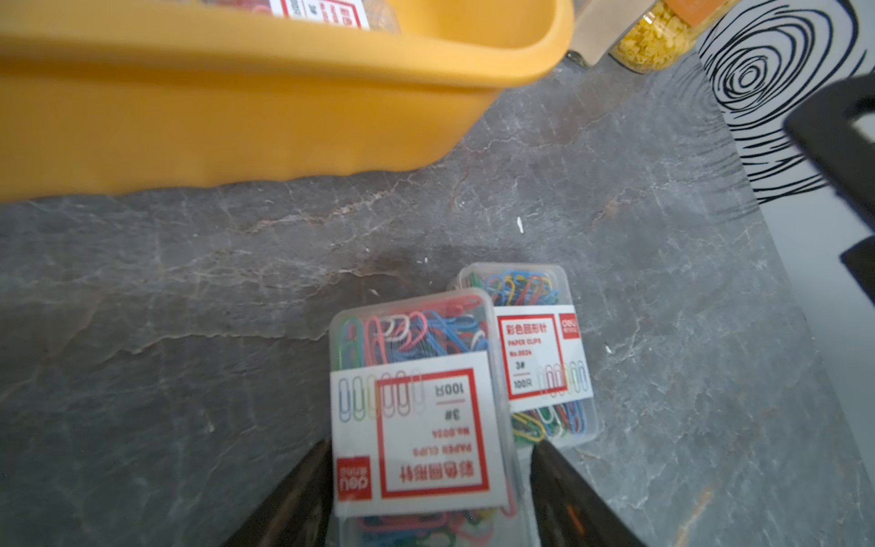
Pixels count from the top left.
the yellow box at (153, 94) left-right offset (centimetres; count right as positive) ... -5.3
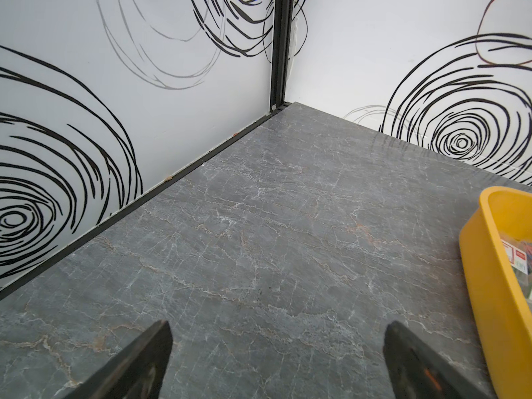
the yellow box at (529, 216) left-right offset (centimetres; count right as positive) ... 31.3
